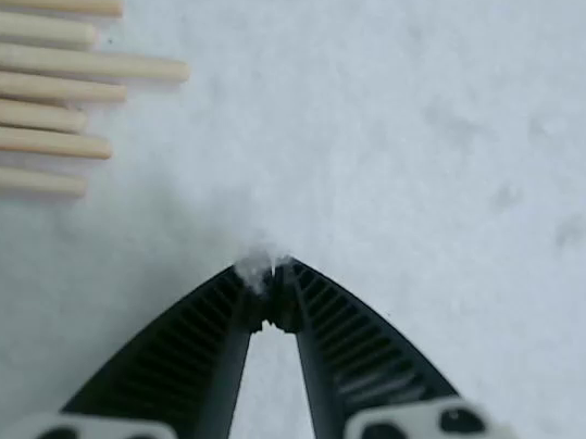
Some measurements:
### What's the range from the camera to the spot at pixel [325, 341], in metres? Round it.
0.10 m

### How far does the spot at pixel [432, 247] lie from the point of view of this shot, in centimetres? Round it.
15 cm

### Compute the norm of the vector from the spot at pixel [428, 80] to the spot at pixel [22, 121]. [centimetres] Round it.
11 cm

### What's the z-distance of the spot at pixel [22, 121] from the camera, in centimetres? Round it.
12 cm

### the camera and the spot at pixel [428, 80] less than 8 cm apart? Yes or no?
no

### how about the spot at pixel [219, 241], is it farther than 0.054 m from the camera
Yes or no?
yes

